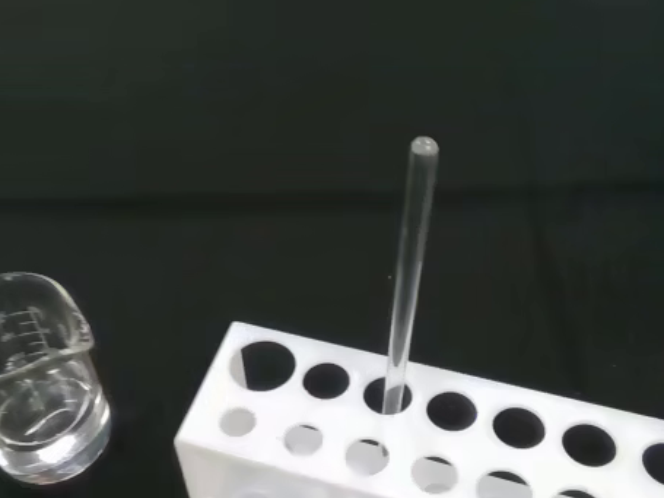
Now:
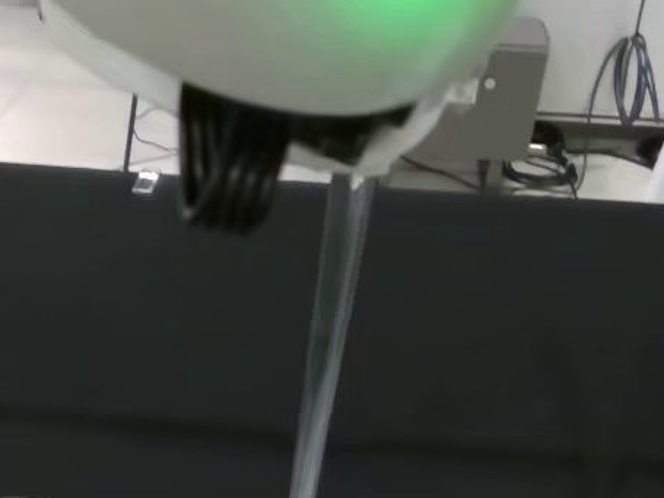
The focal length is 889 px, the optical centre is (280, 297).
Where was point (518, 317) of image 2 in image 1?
[479, 66]
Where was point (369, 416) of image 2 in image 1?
[337, 177]
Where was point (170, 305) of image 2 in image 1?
[138, 92]
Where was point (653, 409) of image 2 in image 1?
[605, 139]
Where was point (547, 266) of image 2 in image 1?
[508, 10]
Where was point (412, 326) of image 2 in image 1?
[375, 86]
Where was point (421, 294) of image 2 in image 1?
[383, 53]
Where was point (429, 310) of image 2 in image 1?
[392, 68]
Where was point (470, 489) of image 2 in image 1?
[432, 231]
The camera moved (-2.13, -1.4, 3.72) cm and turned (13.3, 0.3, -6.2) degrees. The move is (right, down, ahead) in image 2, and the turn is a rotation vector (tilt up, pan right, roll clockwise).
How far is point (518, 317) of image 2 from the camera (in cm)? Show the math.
Match in image 1: (479, 66)
Lens distortion: small
Without the rotation = (479, 66) rotated by (-13.3, -0.3, 6.2) degrees = (480, 299)
Disparity in x = 480 - 518 = -38 px
Pixels from centre = 480 - 280 = 200 px
Depth = (focal length * move right - pixels from centre * move ahead) / disparity = (889 * (-2.13) - 200 * 3.72) / (-38) = (-1893.57 - 744) / (-38) = -2637.57 / (-38) = 69.4 cm
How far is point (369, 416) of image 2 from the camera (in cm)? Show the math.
Match in image 1: (337, 177)
Lens distortion: small
Without the rotation = (337, 177) rotated by (-13.3, -0.3, 6.2) degrees = (334, 391)
Disparity in x = 334 - 369 = -35 px
Pixels from centre = 334 - 280 = 54 px
Depth = (focal length * move right - pixels from centre * move ahead) / disparity = (889 * (-2.13) - 54 * 3.72) / (-35) = (-1893.57 - 200.88) / (-35) = -2094.45 / (-35) = 59.8 cm
